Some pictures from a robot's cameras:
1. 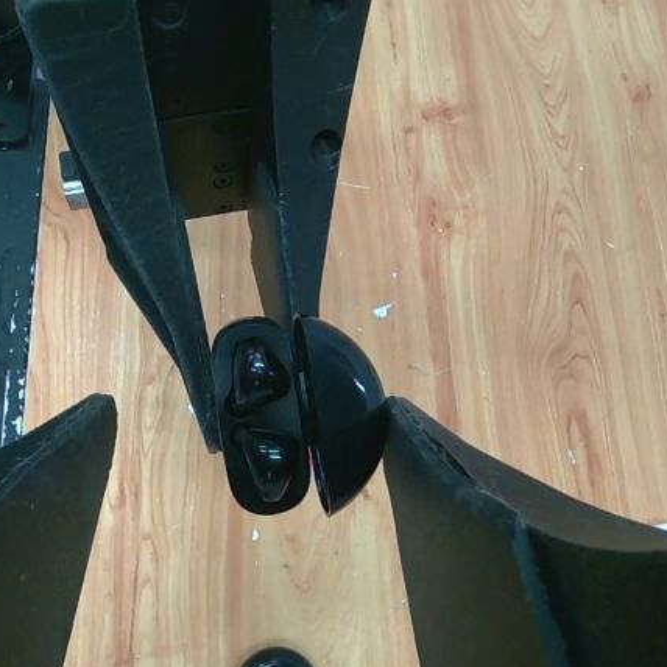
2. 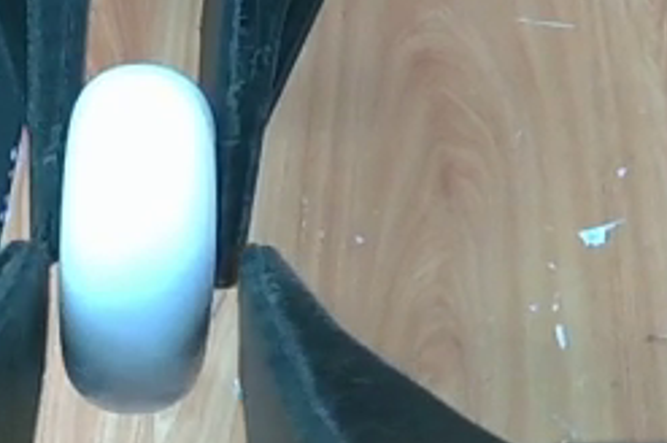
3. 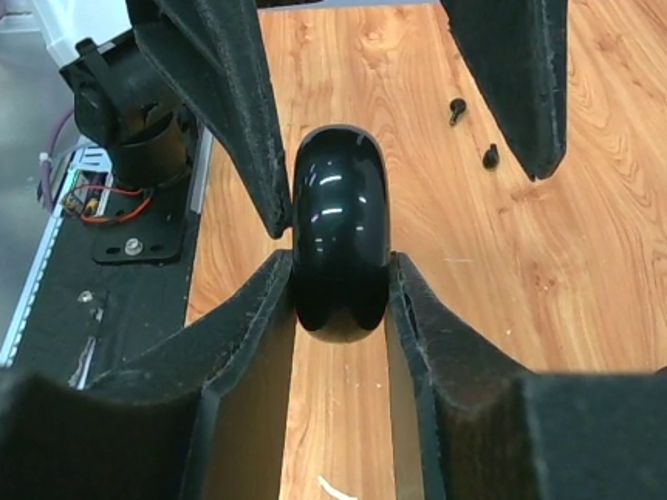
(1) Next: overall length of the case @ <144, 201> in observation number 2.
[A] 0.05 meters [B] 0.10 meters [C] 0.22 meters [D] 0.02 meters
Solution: A
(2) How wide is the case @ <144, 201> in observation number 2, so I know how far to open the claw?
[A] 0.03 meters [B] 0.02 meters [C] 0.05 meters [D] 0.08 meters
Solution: B
